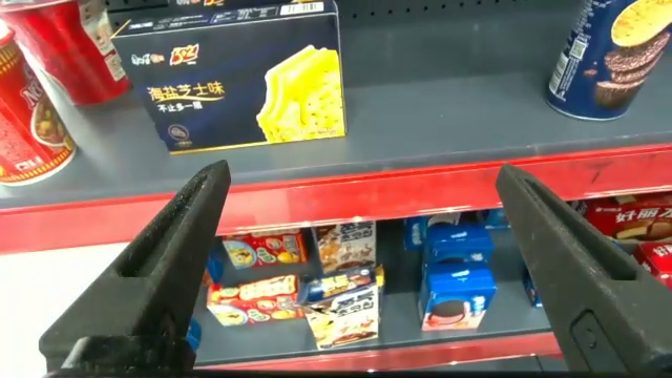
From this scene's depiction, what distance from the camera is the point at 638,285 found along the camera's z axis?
0.247 feet

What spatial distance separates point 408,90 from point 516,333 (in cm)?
43.9

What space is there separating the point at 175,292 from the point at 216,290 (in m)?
0.527

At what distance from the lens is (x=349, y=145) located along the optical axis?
0.298 meters

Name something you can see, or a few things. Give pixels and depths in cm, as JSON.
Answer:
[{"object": "navy cardboard cracker box", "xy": [242, 79], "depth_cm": 26.2}]

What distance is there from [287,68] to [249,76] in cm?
2.9

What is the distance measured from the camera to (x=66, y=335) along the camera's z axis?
0.064 m

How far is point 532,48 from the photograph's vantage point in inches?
15.34

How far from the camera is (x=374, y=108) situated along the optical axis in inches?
13.14

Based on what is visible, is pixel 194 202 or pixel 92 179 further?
pixel 92 179

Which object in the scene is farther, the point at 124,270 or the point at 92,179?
the point at 92,179

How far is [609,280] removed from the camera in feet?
0.251

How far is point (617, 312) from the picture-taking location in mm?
70

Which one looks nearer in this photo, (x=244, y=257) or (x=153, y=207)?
(x=153, y=207)

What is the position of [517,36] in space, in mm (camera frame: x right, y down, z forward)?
(218, -191, 413)

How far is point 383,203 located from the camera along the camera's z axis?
0.941 feet

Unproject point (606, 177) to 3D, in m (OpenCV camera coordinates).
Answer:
(0.223, -0.015, 0.284)

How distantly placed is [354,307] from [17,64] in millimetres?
443
